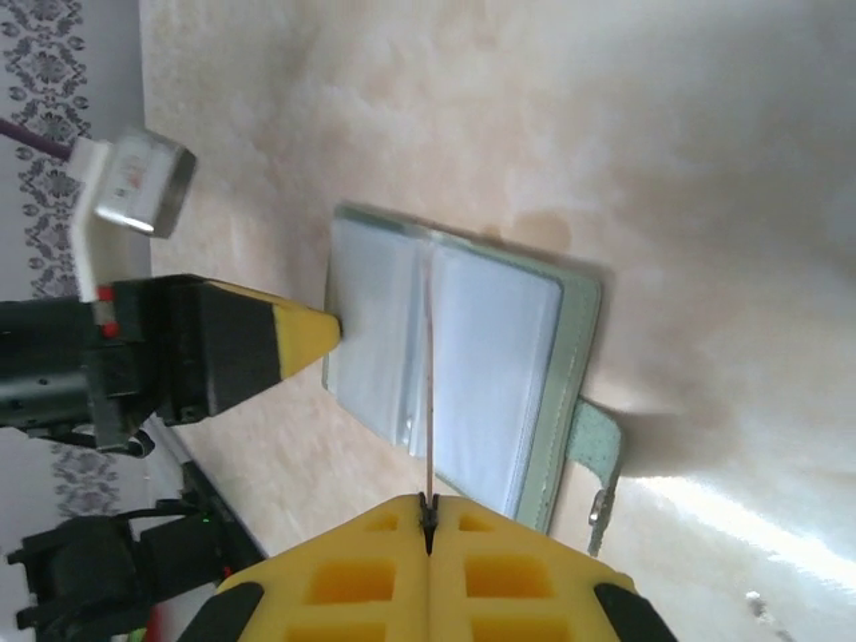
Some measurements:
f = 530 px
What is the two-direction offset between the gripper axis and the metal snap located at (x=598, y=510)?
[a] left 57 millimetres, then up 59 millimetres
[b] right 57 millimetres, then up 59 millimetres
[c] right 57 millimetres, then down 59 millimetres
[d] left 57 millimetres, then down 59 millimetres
c

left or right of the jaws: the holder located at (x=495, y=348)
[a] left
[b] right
b

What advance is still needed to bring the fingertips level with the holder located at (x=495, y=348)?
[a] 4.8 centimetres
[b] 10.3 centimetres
b

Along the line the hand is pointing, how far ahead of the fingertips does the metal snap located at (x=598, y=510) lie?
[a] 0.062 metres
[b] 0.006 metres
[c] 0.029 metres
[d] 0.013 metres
a

